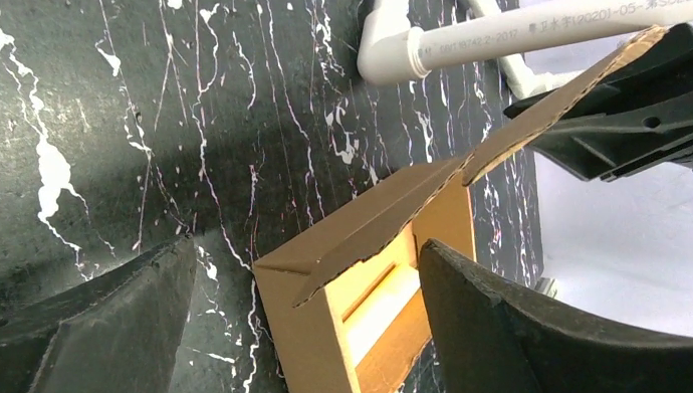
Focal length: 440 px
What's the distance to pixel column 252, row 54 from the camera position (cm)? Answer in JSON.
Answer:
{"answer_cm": 23.3}
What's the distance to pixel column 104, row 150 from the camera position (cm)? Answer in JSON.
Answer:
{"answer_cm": 16.7}
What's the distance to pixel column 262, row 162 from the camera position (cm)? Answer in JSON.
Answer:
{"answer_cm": 23.9}
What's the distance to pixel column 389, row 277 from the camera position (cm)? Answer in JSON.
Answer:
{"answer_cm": 33.5}
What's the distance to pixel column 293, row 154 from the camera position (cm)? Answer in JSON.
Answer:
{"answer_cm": 26.0}
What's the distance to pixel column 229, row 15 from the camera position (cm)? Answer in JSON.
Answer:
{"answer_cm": 22.0}
